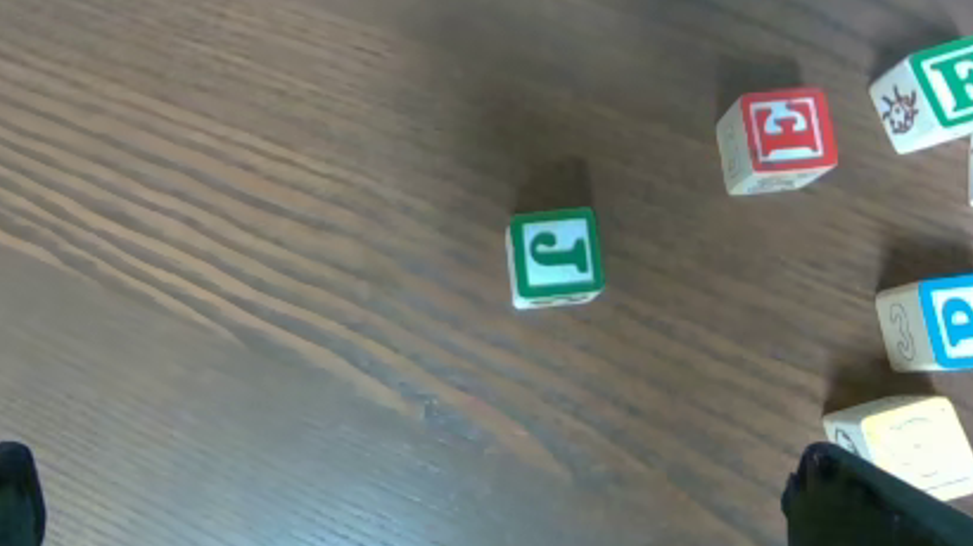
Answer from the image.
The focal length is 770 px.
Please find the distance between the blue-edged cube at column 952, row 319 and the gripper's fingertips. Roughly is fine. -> about 24 centimetres
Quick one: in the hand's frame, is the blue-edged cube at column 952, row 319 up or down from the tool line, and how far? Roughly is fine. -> 7 centimetres down
